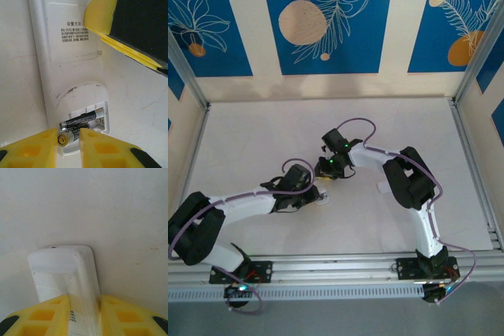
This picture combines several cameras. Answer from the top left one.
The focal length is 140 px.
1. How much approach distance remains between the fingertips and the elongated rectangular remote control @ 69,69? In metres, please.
About 0.027 metres, forward only.
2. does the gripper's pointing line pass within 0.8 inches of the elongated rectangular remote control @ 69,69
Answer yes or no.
No
